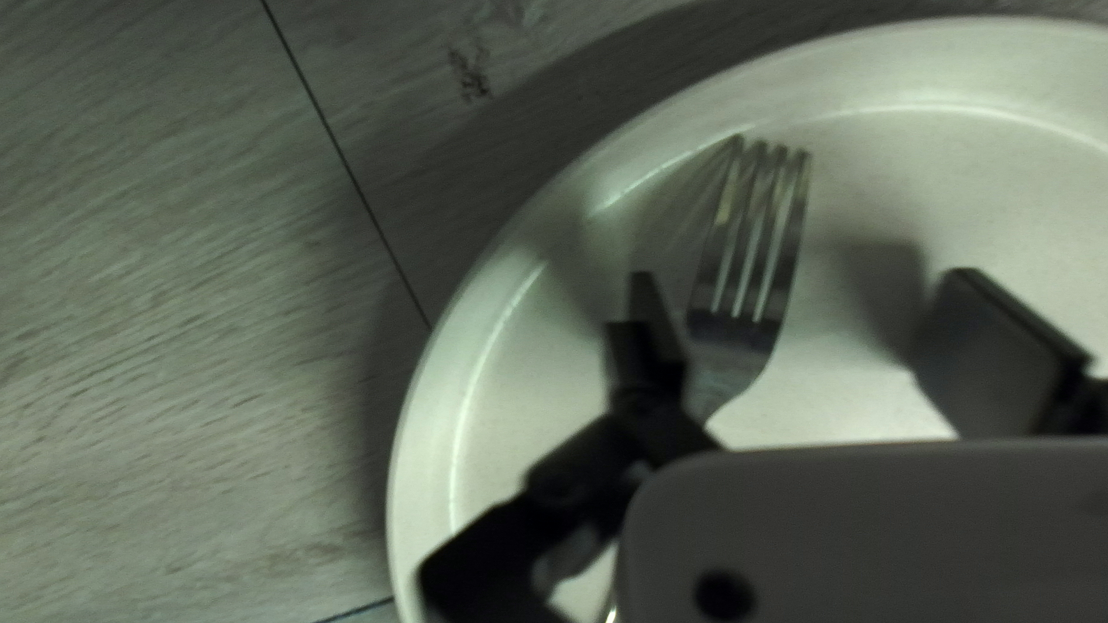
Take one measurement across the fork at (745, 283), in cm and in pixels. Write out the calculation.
Actual span ≈ 2.3 cm
Edges: (696, 271), (789, 295)
Apparent span = √((789 - 696)² + (295 - 271)²) = 96 px
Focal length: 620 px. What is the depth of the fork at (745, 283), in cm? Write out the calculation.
Distance from the camera = focal length · actual span / apparent span = 620 · 2.3 / 96 = 14.9 cm
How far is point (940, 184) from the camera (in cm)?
15.0
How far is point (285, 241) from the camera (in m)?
0.169
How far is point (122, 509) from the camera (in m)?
0.196
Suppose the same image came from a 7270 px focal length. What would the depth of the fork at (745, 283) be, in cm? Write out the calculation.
Distance from the camera = focal length · actual span / apparent span = 7270 · 2.3 / 96 = 174.2 cm
